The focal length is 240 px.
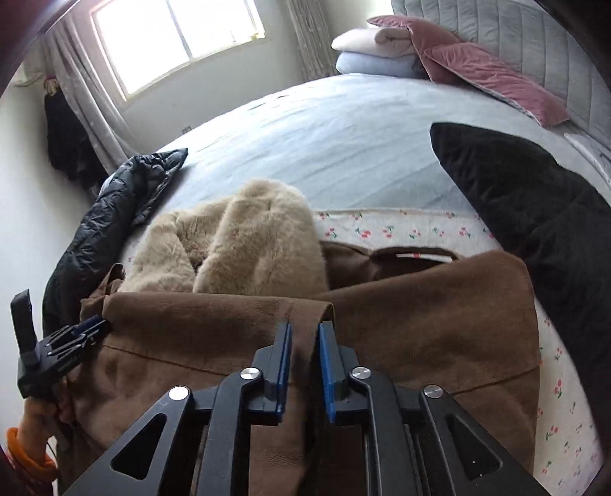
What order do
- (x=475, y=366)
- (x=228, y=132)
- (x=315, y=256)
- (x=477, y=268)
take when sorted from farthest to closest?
(x=228, y=132), (x=315, y=256), (x=477, y=268), (x=475, y=366)

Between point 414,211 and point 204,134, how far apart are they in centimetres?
85.8

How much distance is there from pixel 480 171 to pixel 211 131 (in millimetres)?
916

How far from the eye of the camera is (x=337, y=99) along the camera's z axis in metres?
0.667

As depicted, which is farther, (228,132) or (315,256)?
(228,132)

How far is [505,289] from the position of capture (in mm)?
129

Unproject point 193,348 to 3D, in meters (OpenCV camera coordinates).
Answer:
(-0.093, 0.068, 0.170)

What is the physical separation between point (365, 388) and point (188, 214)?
32.8 cm

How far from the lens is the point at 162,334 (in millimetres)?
177

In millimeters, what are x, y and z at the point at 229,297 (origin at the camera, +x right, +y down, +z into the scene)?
(-58, 24, 171)

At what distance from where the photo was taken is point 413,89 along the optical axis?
0.670m

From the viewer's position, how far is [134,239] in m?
0.392

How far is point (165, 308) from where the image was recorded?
181mm

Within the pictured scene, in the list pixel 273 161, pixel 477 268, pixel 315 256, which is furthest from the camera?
pixel 273 161

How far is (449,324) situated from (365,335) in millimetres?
62

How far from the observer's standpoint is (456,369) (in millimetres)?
125

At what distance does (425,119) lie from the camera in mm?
455

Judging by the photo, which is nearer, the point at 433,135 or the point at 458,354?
the point at 458,354

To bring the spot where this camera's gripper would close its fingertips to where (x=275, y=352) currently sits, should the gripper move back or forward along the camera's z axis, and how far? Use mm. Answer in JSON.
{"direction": "back", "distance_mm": 37}

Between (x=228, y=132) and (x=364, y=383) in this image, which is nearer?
(x=364, y=383)

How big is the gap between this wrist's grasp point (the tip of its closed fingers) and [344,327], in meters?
0.045

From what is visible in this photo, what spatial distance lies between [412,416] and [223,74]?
8.486 ft

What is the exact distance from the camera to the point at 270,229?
0.733ft

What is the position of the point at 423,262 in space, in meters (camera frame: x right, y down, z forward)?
(0.105, -0.003, 0.193)

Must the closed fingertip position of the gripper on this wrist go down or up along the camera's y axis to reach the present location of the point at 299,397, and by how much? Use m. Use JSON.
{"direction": "down", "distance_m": 0.039}

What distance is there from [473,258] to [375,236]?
130mm

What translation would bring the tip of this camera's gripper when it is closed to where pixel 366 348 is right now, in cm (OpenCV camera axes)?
(4.1, 2.2, 2.6)
